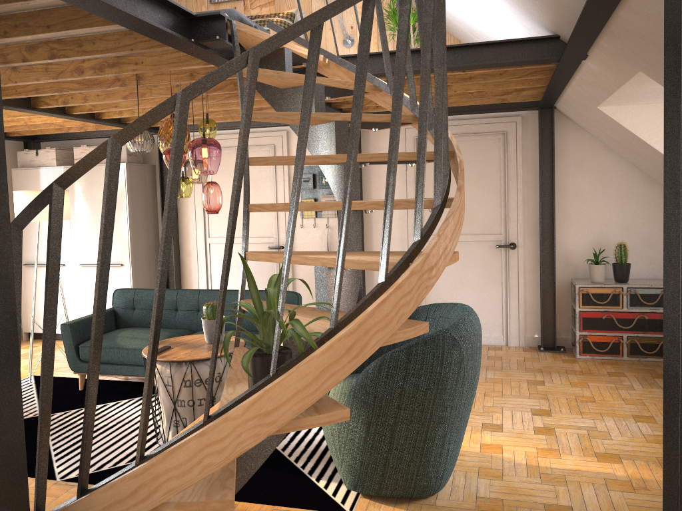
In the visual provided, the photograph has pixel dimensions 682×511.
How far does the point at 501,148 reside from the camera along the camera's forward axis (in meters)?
5.87

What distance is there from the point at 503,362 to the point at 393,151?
3.83m

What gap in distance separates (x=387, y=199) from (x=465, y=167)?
4.04 m

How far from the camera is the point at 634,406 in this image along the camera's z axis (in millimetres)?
4262

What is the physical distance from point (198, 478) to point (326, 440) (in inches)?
58.7

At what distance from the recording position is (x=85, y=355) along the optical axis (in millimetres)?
4912

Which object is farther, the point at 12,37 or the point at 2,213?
the point at 12,37

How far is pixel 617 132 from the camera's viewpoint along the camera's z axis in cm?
480

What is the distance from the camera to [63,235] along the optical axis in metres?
6.64

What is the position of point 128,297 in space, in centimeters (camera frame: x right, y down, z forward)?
(-197, 62, 545)

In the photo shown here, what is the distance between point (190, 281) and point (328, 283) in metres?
4.75

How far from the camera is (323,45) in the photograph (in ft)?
20.5

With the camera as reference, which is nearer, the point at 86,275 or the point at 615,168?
the point at 615,168

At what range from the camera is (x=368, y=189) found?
627 centimetres

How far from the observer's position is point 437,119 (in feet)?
8.15

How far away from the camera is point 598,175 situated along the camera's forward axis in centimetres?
568

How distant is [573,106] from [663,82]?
2.08 metres

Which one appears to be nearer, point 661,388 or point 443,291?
point 661,388

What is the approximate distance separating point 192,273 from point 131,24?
15.4ft

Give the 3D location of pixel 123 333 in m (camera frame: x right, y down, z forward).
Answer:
(-1.86, 0.88, 5.05)

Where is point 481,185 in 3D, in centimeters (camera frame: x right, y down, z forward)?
(142, -46, 596)

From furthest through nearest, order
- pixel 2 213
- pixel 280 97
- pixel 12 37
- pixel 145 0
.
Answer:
pixel 280 97
pixel 12 37
pixel 145 0
pixel 2 213

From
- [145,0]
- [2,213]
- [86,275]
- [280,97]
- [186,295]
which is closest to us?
[2,213]
